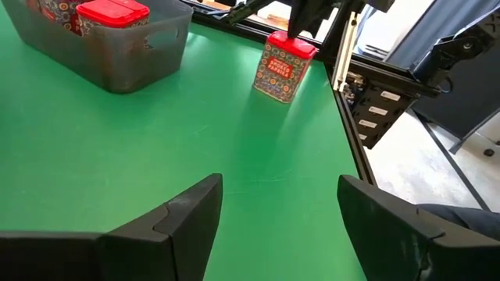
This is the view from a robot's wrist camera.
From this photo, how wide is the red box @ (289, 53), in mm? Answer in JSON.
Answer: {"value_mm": 65}
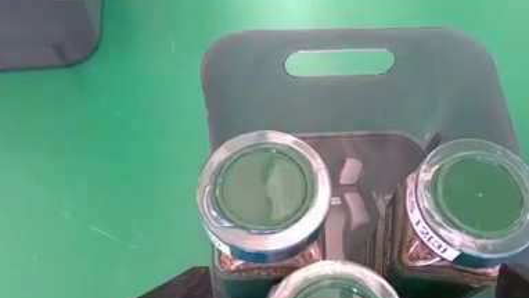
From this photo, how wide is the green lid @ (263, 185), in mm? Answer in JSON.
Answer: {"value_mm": 33}
